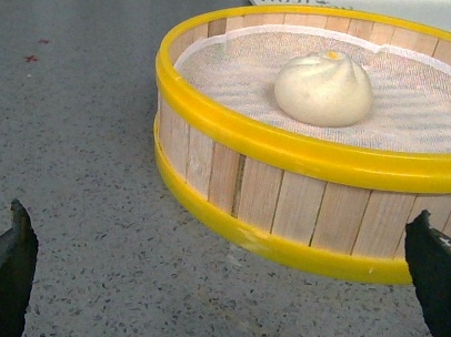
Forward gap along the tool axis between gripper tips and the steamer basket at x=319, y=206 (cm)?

7.0 centimeters

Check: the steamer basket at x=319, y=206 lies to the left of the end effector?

nope

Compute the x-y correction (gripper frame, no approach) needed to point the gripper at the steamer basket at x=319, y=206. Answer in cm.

right 5.1 centimeters and down 4.6 centimeters

